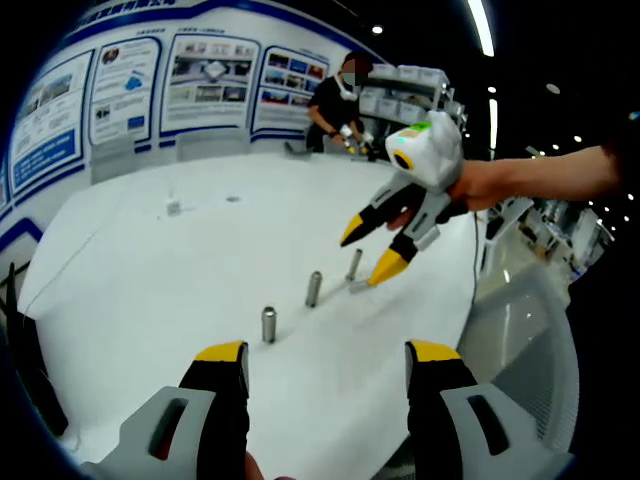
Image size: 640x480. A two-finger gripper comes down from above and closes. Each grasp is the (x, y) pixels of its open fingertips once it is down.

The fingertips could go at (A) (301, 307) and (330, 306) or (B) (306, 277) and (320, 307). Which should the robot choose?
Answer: B

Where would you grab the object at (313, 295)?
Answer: [[299, 288], [326, 294]]

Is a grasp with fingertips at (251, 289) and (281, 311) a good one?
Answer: No

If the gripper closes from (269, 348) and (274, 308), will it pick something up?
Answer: Yes

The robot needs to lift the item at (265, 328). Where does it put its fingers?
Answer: [[243, 328], [294, 323]]

